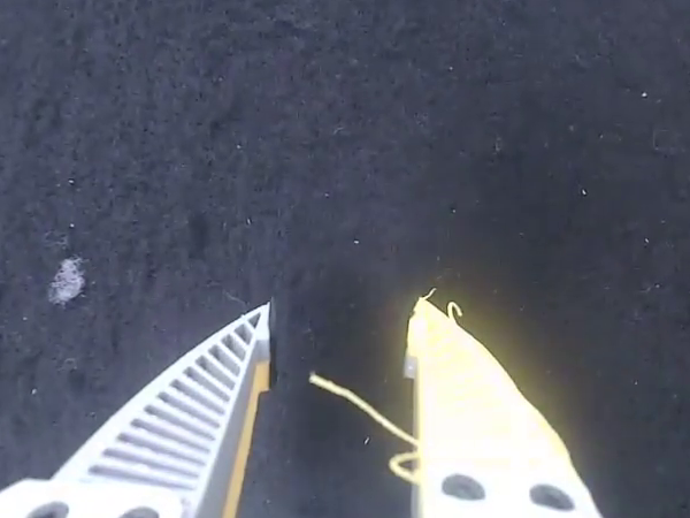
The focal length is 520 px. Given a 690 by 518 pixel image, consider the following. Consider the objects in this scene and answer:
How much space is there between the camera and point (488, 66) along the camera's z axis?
0.186 m

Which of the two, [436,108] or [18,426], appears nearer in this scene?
[18,426]

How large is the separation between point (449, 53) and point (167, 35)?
96 mm

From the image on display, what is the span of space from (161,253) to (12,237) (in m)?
0.043

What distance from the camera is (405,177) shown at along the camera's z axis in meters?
0.174

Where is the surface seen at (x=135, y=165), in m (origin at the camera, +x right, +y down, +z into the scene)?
(-0.066, -0.029, 0.161)

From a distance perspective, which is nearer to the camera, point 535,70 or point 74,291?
point 74,291

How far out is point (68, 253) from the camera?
15.4 cm

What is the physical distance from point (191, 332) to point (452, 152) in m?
0.103

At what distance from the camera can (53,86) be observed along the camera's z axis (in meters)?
0.162

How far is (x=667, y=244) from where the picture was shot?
0.183 meters

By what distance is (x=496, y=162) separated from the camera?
0.588ft

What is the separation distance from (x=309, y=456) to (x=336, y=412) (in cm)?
1.4

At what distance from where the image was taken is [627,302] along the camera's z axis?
0.177 metres

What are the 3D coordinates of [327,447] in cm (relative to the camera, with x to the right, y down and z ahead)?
(-0.5, 5.5, 15.6)

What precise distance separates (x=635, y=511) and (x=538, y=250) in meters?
0.085

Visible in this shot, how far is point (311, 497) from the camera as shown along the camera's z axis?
0.153 m

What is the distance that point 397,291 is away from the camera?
16.7cm

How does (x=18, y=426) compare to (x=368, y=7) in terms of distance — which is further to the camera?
(x=368, y=7)

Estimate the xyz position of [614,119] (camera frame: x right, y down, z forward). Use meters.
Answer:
(0.096, -0.050, 0.189)

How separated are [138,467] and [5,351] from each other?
94 mm
